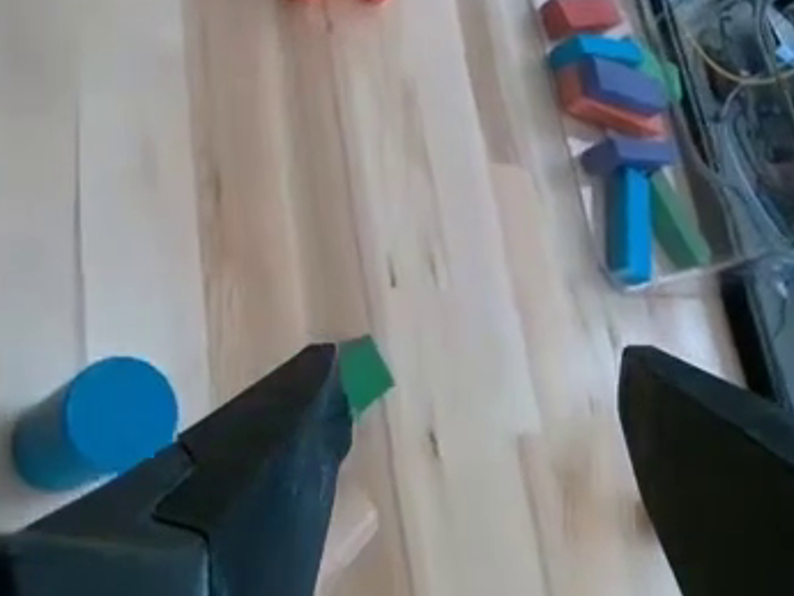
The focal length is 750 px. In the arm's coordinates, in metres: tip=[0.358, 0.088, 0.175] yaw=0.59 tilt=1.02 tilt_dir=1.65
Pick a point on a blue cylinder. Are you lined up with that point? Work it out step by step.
Blue cylinder: pixel (97, 429)
Going straight down, the gripper lands at: (103, 512)
Gap right in the picture ≈ -0.022 m
Gap up in the picture ≈ 0.011 m
Picture right, in the arm's axes = (cos(yaw), sin(yaw)) = (cos(0.59), sin(0.59)) = (0.831, 0.556)
Picture up, in the arm's axes = (-sin(yaw), cos(yaw)) = (-0.556, 0.831)
Move = gap right · picture right + gap up · picture up = -0.022 · (0.831, 0.556) + 0.011 · (-0.556, 0.831) = (-0.024, -0.003) m
Target = tip + move = (0.358, 0.088) + (-0.024, -0.003) = (0.334, 0.085) m
Length of the move = √((-0.024)² + (-0.003)²) = 0.024 m
Lined up (within 0.02 m)? 0.024 ≥ 0.02, so no
